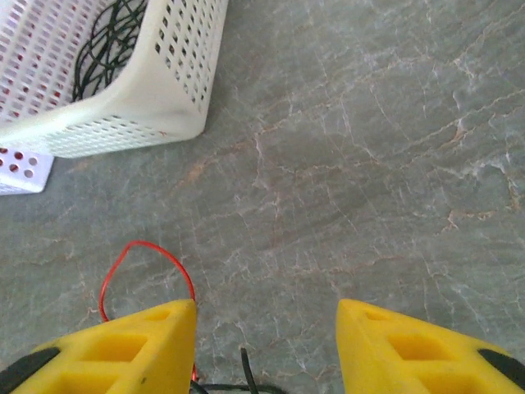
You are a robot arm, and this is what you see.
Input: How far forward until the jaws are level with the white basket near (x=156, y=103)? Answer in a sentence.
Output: To be level with the white basket near (x=156, y=103), the gripper must still advance 14.8 cm.
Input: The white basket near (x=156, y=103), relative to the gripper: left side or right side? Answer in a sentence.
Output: Relative to the gripper, the white basket near (x=156, y=103) is on the left.
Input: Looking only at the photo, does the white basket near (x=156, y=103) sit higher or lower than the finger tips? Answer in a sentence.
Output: In the photo, the white basket near (x=156, y=103) appears higher than the finger tips.
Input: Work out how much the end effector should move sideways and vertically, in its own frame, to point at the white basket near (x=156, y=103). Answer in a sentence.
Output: The in-plane displacement from the gripper axis to the white basket near (x=156, y=103) amounts to 7.3 cm to the left and 3.4 cm up.
